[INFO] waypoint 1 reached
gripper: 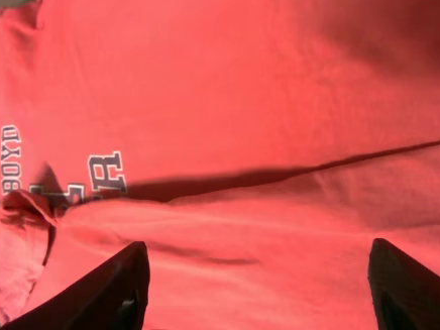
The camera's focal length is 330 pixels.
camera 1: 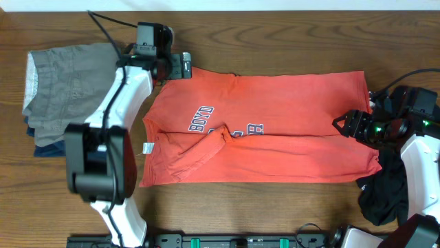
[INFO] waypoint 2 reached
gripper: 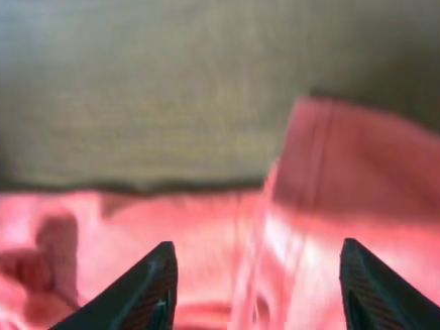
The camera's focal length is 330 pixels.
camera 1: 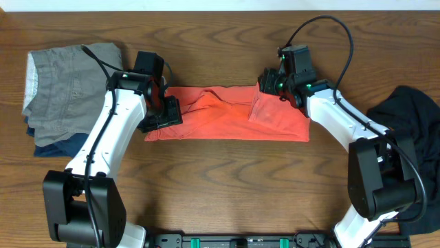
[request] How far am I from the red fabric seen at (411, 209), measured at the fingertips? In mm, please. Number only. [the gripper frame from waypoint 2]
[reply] 81
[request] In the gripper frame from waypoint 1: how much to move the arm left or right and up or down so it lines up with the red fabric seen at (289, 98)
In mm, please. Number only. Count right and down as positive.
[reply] [20, -13]
